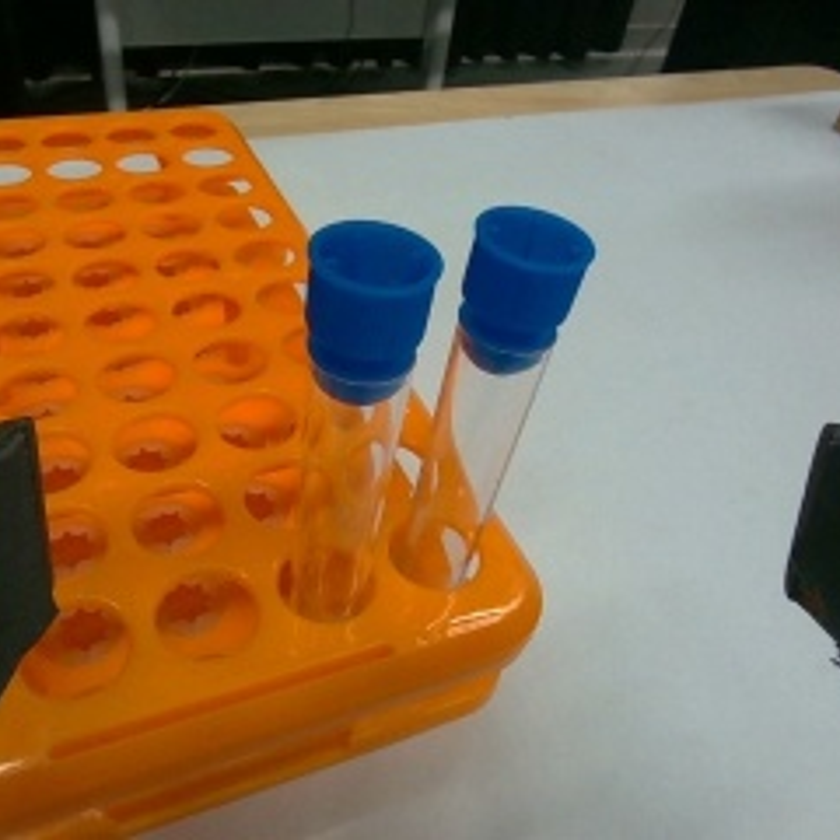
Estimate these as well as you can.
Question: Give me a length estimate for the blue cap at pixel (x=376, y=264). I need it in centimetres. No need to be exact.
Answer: Estimated 2 cm.

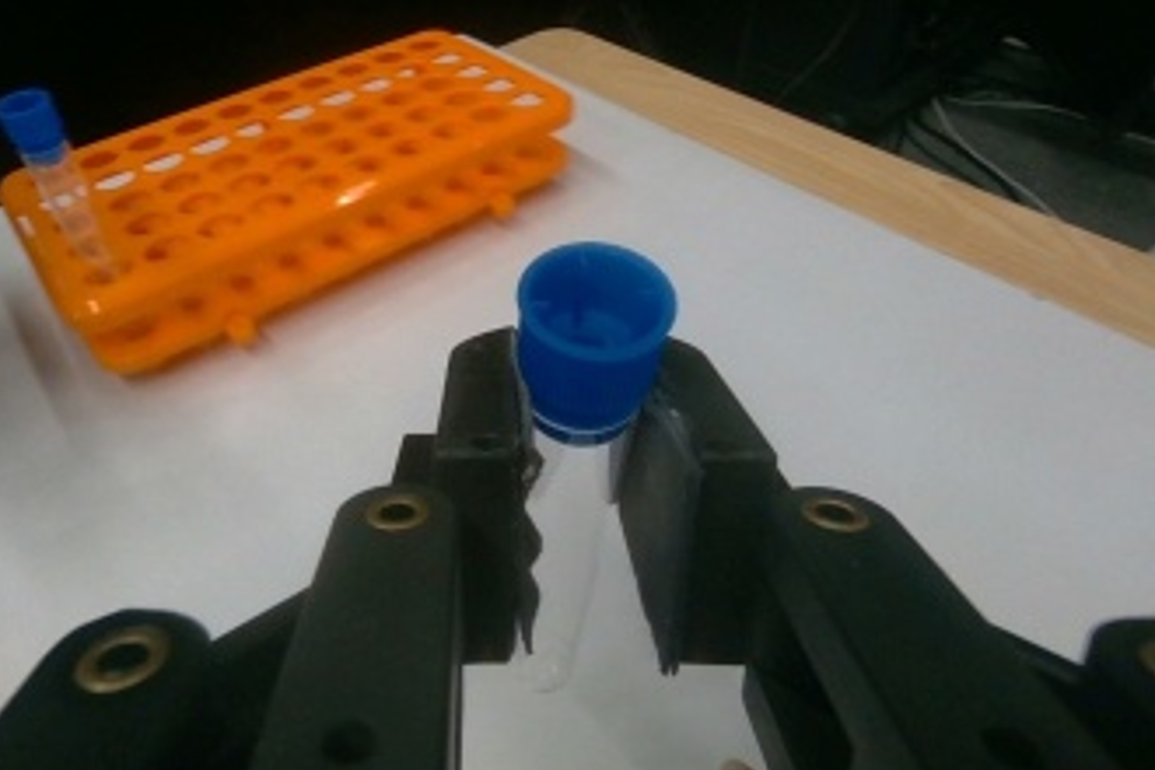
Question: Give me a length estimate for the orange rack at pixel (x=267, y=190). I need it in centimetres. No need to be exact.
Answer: Estimated 24 cm.

